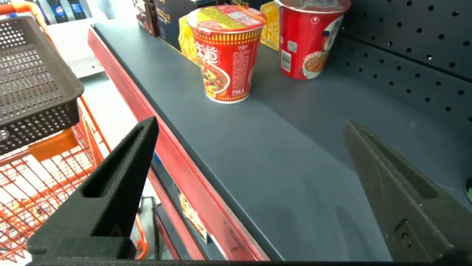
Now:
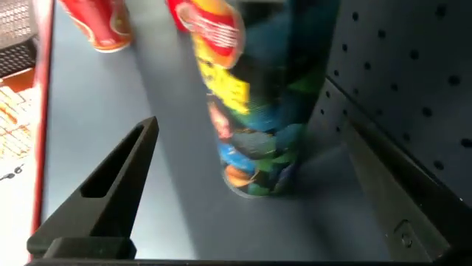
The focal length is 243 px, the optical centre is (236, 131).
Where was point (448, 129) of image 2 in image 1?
out of view
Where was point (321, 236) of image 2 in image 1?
out of view
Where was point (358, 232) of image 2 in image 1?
out of view
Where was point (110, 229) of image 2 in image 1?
on the gripper
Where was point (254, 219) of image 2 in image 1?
out of view
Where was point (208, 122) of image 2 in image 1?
hidden
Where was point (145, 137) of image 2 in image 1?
on the gripper
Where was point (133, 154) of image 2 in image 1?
on the gripper
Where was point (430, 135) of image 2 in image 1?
out of view
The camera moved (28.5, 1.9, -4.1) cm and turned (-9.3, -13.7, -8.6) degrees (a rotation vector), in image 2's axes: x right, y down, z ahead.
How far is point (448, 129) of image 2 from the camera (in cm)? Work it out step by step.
In image 1: out of view, so can't triangulate
Estimated depth ≈ 14.3 cm
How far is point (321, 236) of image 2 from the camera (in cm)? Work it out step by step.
In image 1: out of view, so can't triangulate
Estimated depth ≈ 20.8 cm
